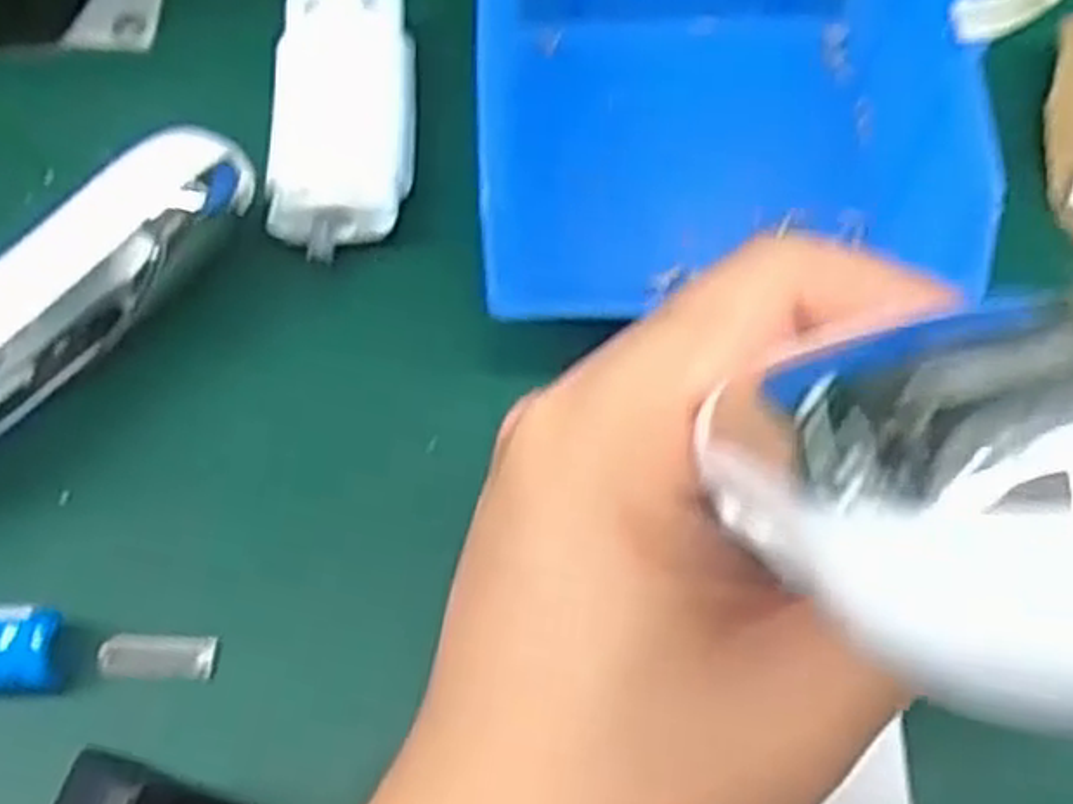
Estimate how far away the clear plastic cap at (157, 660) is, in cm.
28.9
